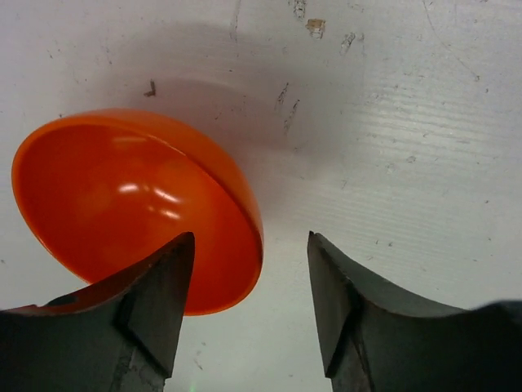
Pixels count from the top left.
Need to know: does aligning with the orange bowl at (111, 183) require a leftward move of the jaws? yes
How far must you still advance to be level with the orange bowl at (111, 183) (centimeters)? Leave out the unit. 3.6
